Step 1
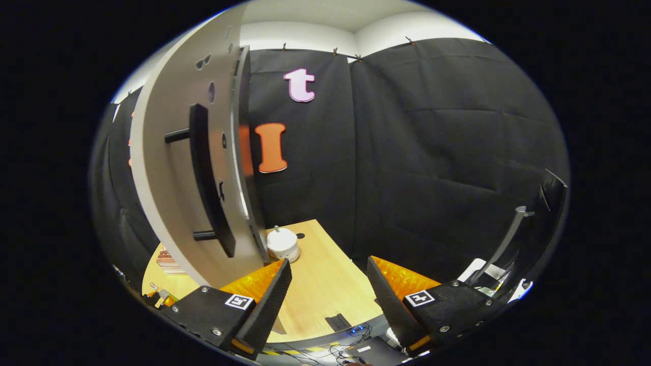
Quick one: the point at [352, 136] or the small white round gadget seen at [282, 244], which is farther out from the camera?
the point at [352, 136]

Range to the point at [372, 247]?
109.9 cm

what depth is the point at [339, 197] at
116.0 cm

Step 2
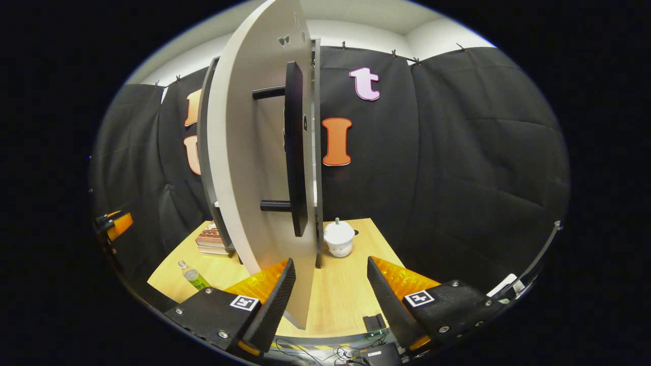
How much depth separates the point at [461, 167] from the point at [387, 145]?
30.9 cm

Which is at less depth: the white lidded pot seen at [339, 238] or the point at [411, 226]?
the white lidded pot seen at [339, 238]

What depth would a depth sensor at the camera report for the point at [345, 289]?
46.2 cm

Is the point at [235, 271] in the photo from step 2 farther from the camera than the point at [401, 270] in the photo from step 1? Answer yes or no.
yes

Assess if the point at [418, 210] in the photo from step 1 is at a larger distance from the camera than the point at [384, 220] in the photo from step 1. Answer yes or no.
no

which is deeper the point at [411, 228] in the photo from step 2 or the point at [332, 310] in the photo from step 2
the point at [411, 228] in the photo from step 2

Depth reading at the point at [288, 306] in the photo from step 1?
39.5 cm

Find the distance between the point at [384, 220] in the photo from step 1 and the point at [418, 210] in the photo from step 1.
28.3 cm

